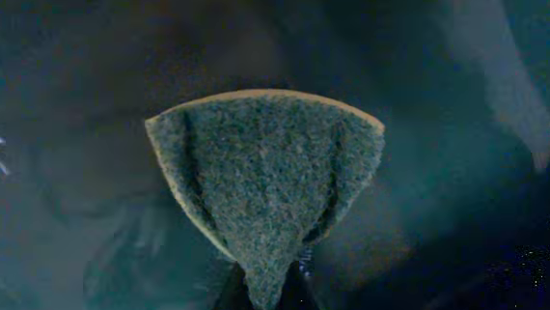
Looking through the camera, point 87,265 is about 10 centimeters away.
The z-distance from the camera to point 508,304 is 12 centimeters.
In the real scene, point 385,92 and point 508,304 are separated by 9 centimeters, point to point.
